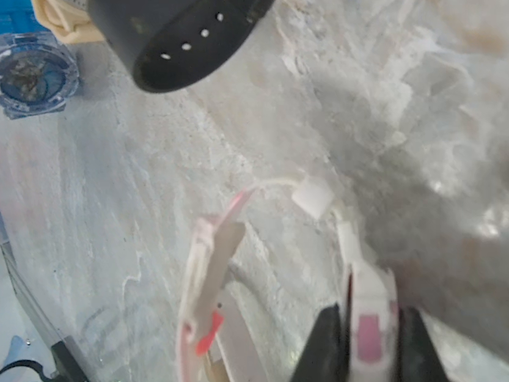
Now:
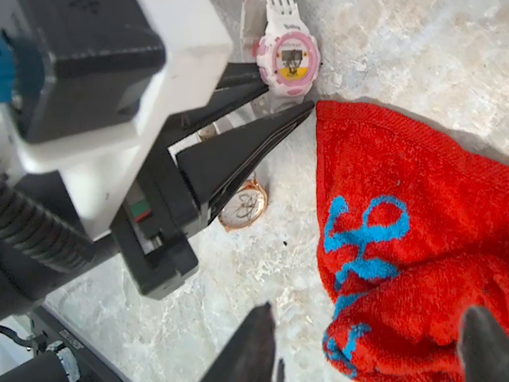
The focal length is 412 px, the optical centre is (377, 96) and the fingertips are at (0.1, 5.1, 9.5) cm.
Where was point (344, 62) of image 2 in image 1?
[469, 335]
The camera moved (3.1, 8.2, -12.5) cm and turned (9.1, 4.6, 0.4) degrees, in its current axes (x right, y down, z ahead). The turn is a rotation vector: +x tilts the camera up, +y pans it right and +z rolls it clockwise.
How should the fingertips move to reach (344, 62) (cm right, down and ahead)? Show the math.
In image 1: (469, 335)
Lens distortion: small
Without the rotation = (469, 335) rotated by (-9.1, -4.6, -0.4) degrees = (445, 427)
Disparity in y = 427 - 62 = 365 px
Pixels from centre = 427 - 96 = 331 px
Depth = (focal length * move down - pixels from centre * move ahead) / disparity = (412 * 8.2 - 331 * (-12.5)) / 365 = (3378.4 - (-4137.5)) / 365 = 7515.9 / 365 = 20.6 cm
Right of the camera = (x - centre x) * depth / focal length = (344 - 377) * 20.6 / 412 = -1.7 cm
Down from the camera = (y - centre y) * depth / focal length = (62 - 96) * 20.6 / 412 = -1.7 cm
From the fingertips = (right, down, depth) - fingertips = (-1.7, -1.7, 20.6) - (0.1, 5.1, 9.5) = (-1.8, -6.8, 11.1) cm
Would closing now pinch that exact spot? no
